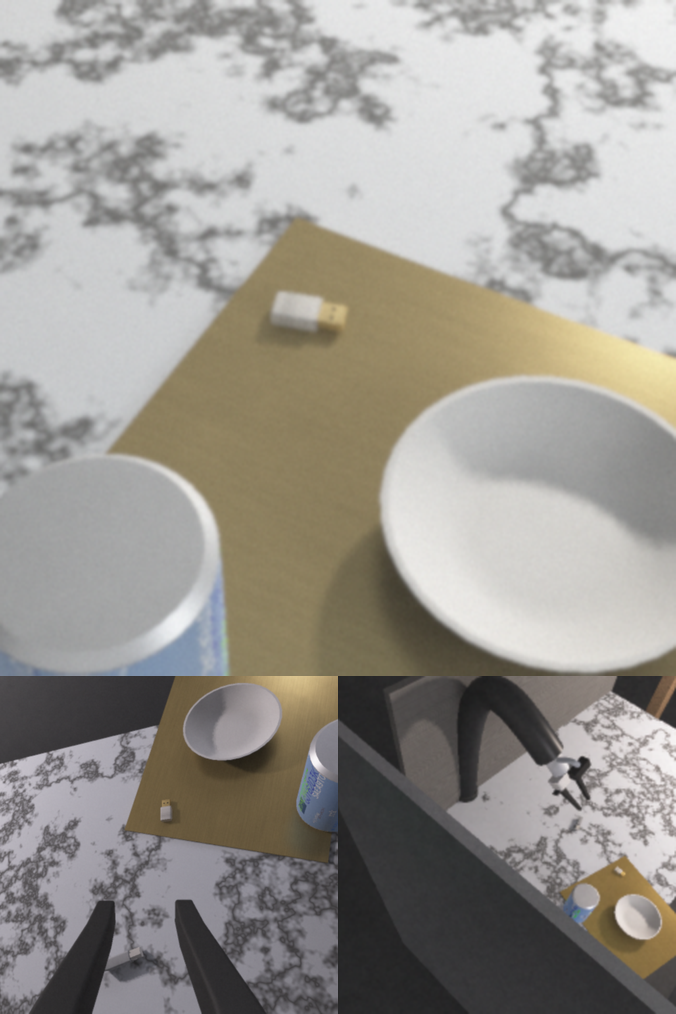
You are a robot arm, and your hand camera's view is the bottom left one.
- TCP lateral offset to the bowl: right: 13.4 cm
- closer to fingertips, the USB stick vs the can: the can
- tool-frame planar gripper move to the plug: left: 2.5 cm; down: 16.3 cm
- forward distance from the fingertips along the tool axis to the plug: 17.0 cm
